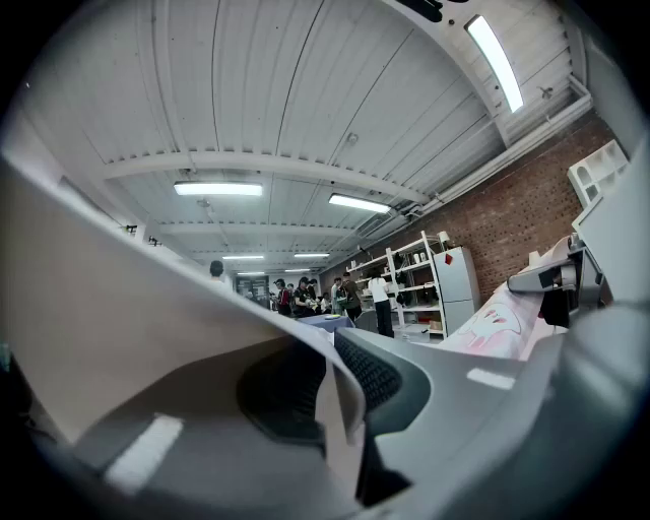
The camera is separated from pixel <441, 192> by 110.3 inches.
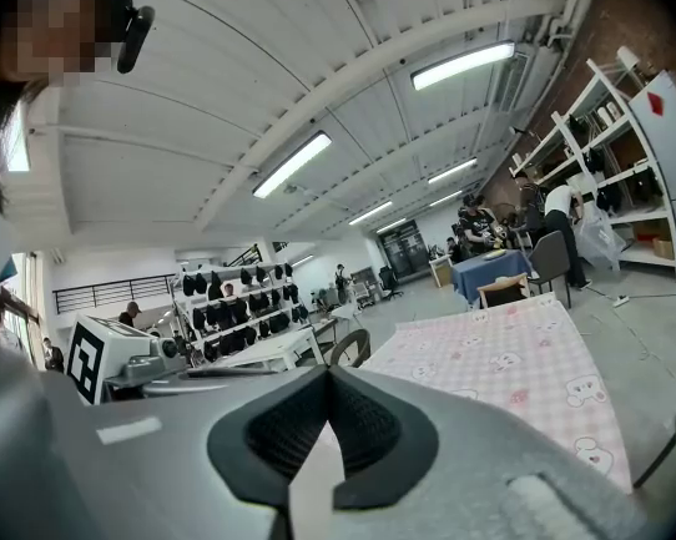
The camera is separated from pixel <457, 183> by 189.7 inches.
